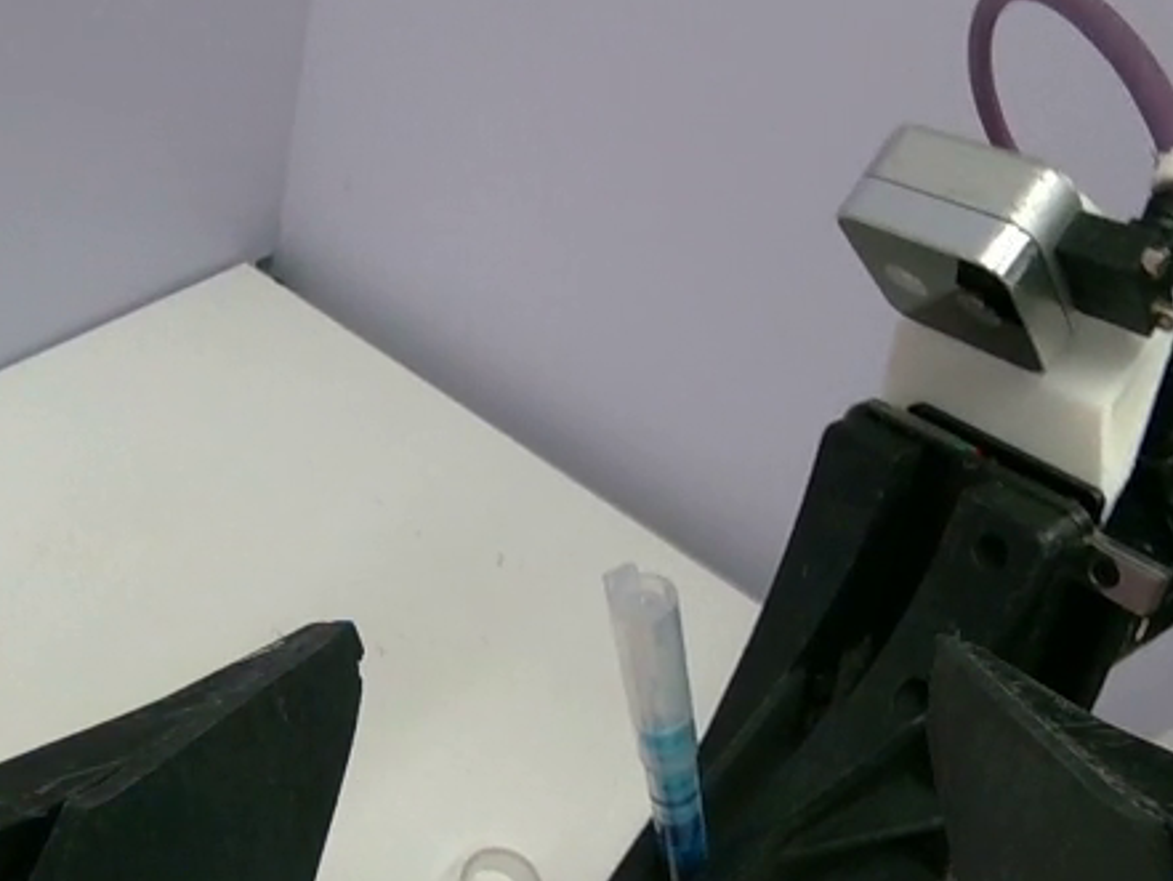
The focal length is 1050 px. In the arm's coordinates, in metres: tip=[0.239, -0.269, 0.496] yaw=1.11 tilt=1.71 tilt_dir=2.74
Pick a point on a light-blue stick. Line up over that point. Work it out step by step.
Light-blue stick: pixel (639, 597)
Going straight down, the gripper lands: below the image
Offset right in the image ≈ 0.003 m
Offset up in the image ≈ 0.023 m
Image right, in the arm's axes = (cos(yaw), sin(yaw)) = (cos(1.11), sin(1.11)) = (0.445, 0.896)
Image up, in the arm's axes = (-sin(yaw), cos(yaw)) = (-0.896, 0.445)
Move = offset right · image right + offset up · image up = 0.003 · (0.445, 0.896) + 0.023 · (-0.896, 0.445) = (-0.019, 0.013) m
Target = tip + move = (0.239, -0.269) + (-0.019, 0.013) = (0.220, -0.256) m
Distance to move = √((-0.019)² + 0.013²) = 0.023 m
Lined up before moving (within 0.02 m)? 0.023 ≥ 0.02, so no
